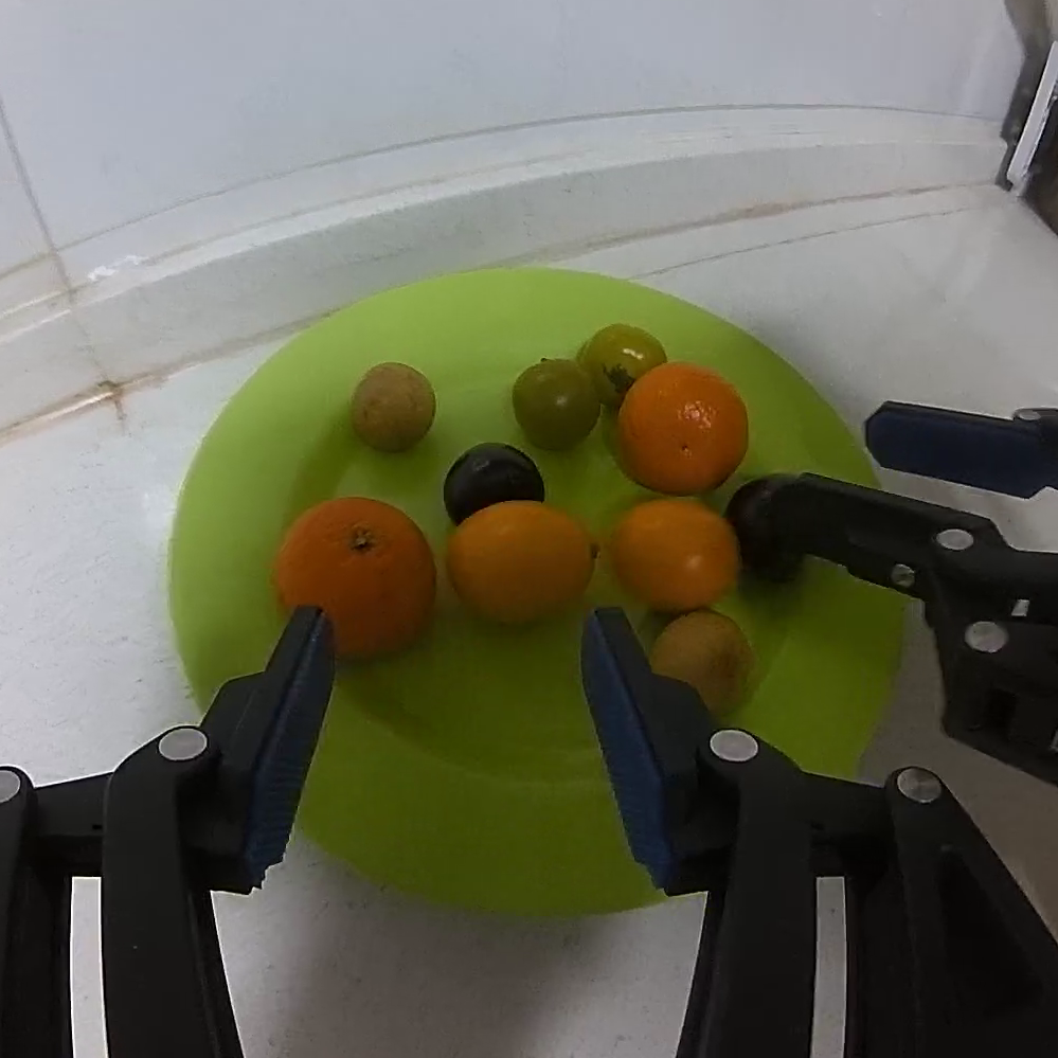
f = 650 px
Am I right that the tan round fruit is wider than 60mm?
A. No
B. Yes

A

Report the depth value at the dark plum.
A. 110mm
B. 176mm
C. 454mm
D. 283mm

B

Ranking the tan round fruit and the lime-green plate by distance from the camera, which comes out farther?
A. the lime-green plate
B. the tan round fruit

B

